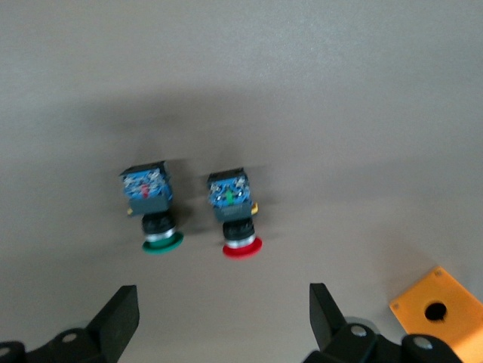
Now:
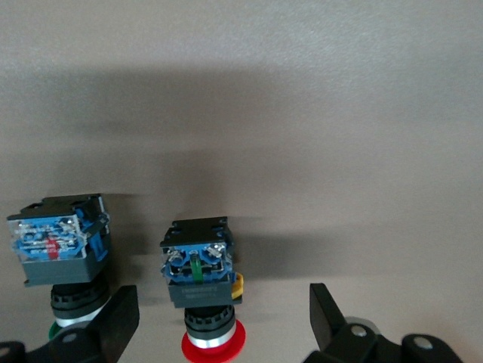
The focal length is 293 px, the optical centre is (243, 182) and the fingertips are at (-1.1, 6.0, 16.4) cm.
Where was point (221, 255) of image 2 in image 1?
[243, 185]
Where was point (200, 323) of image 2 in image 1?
[233, 230]
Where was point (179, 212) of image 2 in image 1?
[214, 167]
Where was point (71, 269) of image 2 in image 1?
[156, 203]
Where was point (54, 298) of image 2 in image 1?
[145, 223]
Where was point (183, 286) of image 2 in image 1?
[222, 207]
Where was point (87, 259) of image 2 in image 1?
[164, 196]
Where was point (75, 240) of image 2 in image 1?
[157, 184]
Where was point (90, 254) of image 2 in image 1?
[165, 194]
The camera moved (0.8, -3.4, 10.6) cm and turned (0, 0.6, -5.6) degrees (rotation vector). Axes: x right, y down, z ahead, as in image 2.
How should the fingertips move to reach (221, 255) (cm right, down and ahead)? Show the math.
Same point in image 1: (243, 185)
Lens distortion: small
Without the rotation = (243, 185) rotated by (0, -0.6, 5.6) degrees = (240, 185)
Disparity in y = 185 − 255 = -70 px
Pixels from centre = 185 − 182 = 3 px
Depth = (focal length × move down − pixels from centre × move ahead) / disparity = (293 × (-3.4) − 3 × 10.6) / (-70) = (-996.2 − 31.8) / (-70) = -1028 / (-70) = 14.7 cm
Right of the camera = (x − centre x) × depth / focal length = (221 − 243) × 14.7 / 293 = -1.1 cm
Down from the camera = (y − centre y) × depth / focal length = (255 − 182) × 14.7 / 293 = 3.7 cm
From the fingertips = (right, down, depth) − fingertips = (-1.1, 3.7, 14.7) − (-1.1, 6.0, 16.4) = (0.0, -2.3, -1.7) cm
Between the fingers? no
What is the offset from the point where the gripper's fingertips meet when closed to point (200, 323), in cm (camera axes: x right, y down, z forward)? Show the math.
Same point in image 1: (233, 230)
Lens distortion: small
Without the rotation = (233, 230) rotated by (0, -0.6, 5.6) degrees = (225, 229)
Disparity in y = 229 − 323 = -94 px
Pixels from centre = 229 − 182 = 47 px
Depth = (focal length × move down − pixels from centre × move ahead) / disparity = (293 × (-3.4) − 47 × 10.6) / (-94) = (-996.2 − 498.2) / (-94) = -1494.4 / (-94) = 15.9 cm
Right of the camera = (x − centre x) × depth / focal length = (200 − 243) × 15.9 / 293 = -2.3 cm
Down from the camera = (y − centre y) × depth / focal length = (323 − 182) × 15.9 / 293 = 7.7 cm
From the fingertips = (right, down, depth) − fingertips = (-2.3, 7.7, 15.9) − (-1.1, 6.0, 16.4) = (-1.2, 1.7, -0.5) cm
Between the fingers? maybe
